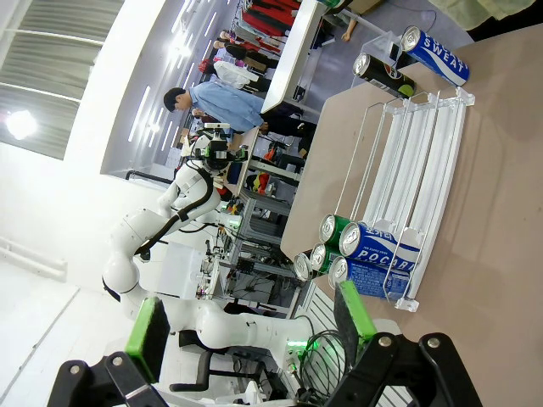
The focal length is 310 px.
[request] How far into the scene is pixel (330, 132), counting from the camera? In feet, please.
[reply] approx. 4ft
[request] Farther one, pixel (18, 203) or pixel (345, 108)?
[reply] pixel (18, 203)
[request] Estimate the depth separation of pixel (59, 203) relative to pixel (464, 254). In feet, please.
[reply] approx. 11ft
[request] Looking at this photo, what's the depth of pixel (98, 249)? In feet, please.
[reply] approx. 13ft
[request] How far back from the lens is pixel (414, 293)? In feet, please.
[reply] approx. 2ft
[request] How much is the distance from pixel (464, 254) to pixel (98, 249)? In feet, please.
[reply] approx. 15ft
